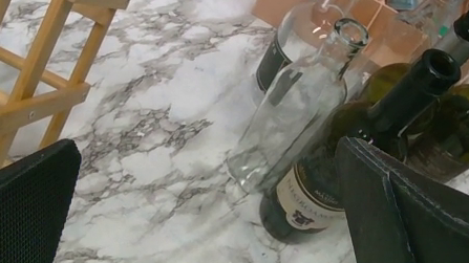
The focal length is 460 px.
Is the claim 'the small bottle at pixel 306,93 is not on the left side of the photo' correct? yes
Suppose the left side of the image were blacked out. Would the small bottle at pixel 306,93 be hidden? no
